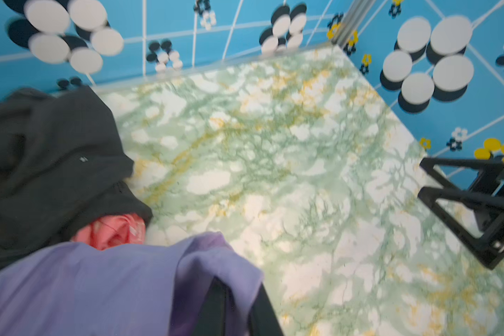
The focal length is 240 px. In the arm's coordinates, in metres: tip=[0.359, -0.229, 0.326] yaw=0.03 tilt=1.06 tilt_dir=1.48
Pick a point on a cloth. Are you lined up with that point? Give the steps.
Cloth: pixel (113, 231)
Where the gripper would land if lowered straight down: (232, 284)
Offset right in the image ≈ -0.100 m
Offset up in the image ≈ 0.069 m
Image right, in the arm's axes = (cos(yaw), sin(yaw)) = (cos(0.03), sin(0.03)) = (1.000, 0.030)
Image up, in the arm's axes = (-sin(yaw), cos(yaw)) = (-0.030, 1.000)
Move = offset right · image right + offset up · image up = -0.100 · (1.000, 0.030) + 0.069 · (-0.030, 1.000) = (-0.102, 0.066) m
Target = tip + move = (0.359, -0.229) + (-0.102, 0.066) = (0.257, -0.163) m
Distance to move = √((-0.102)² + 0.066²) = 0.121 m
Lined up (within 0.02 m)? 0.121 ≥ 0.02, so no
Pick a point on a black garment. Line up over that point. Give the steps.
Black garment: pixel (4, 175)
Where the gripper would land if lowered straight down: (232, 284)
Offset right in the image ≈ -0.222 m
Offset up in the image ≈ 0.113 m
Image right, in the arm's axes = (cos(yaw), sin(yaw)) = (cos(0.03), sin(0.03)) = (1.000, 0.030)
Image up, in the arm's axes = (-sin(yaw), cos(yaw)) = (-0.030, 1.000)
Move = offset right · image right + offset up · image up = -0.222 · (1.000, 0.030) + 0.113 · (-0.030, 1.000) = (-0.225, 0.106) m
Target = tip + move = (0.359, -0.229) + (-0.225, 0.106) = (0.134, -0.123) m
Distance to move = √((-0.225)² + 0.106²) = 0.249 m
Already lined up (within 0.02 m)? 0.249 ≥ 0.02, so no
